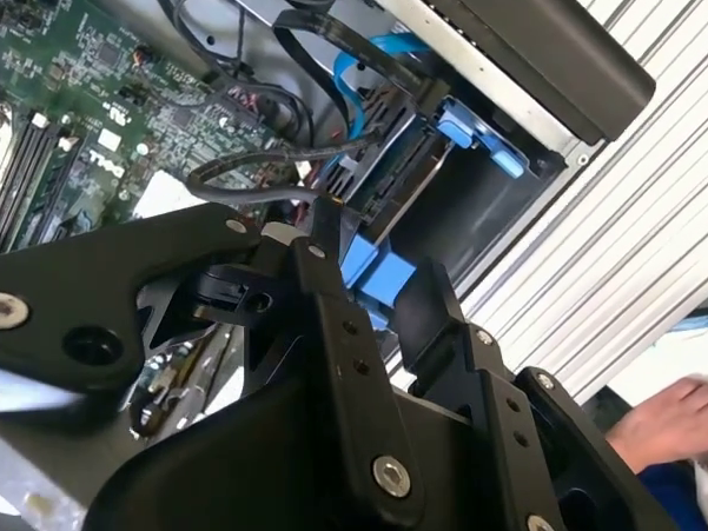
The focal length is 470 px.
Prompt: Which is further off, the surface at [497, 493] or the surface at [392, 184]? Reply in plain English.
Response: Out of the surface at [497, 493] and the surface at [392, 184], the one further from the camera is the surface at [392, 184].

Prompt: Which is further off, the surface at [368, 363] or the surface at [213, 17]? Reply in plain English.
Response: Out of the surface at [368, 363] and the surface at [213, 17], the one further from the camera is the surface at [213, 17].

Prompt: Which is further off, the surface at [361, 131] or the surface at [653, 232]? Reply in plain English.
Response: Out of the surface at [361, 131] and the surface at [653, 232], the one further from the camera is the surface at [653, 232].

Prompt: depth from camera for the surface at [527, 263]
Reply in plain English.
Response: The surface at [527, 263] is at a depth of 407 millimeters.

